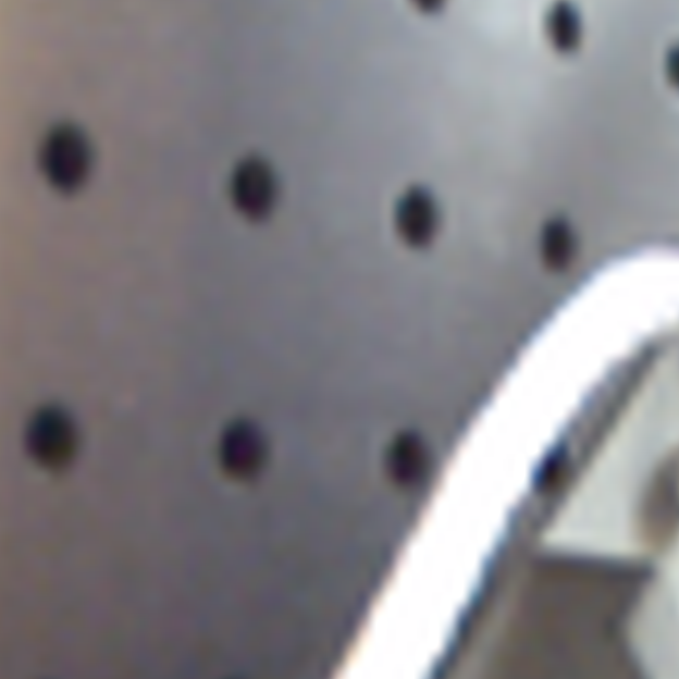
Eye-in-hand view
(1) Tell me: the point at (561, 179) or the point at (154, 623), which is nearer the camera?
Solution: The point at (154, 623).
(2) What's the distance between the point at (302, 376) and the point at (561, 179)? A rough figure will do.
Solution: Approximately 5 cm.
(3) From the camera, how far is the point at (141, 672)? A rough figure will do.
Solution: Approximately 15 cm.
